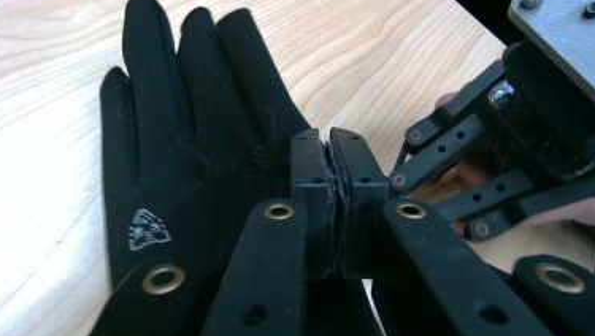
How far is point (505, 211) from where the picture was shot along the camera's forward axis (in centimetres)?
13.8

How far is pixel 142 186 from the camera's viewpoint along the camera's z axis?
0.157 m

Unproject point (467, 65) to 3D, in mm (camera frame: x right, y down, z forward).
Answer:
(159, -96, 319)

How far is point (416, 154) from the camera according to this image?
158 mm

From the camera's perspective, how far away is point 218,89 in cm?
18.6

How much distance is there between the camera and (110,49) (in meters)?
0.189

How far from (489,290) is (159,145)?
0.153 m

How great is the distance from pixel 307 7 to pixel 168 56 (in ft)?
0.425

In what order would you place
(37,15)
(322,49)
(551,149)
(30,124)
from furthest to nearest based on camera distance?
(322,49) → (37,15) → (30,124) → (551,149)

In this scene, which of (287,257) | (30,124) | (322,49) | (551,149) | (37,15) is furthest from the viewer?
(322,49)

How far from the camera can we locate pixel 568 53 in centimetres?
10.4

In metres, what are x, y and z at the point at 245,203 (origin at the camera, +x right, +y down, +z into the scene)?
(-0.026, 0.017, 0.170)

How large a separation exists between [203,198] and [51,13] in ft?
0.438

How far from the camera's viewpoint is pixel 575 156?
0.131 meters

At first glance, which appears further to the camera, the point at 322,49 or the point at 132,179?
the point at 322,49

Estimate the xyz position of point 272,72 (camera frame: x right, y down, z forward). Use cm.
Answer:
(-1.4, -5.1, 18.4)

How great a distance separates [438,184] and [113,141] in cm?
18.5

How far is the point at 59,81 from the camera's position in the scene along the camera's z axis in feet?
0.560

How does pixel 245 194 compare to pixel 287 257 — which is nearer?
pixel 287 257

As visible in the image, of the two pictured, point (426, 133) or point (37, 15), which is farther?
point (37, 15)

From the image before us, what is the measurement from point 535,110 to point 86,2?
0.237 metres

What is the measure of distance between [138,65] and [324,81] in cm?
11.8

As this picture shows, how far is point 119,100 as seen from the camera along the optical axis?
17.1 cm
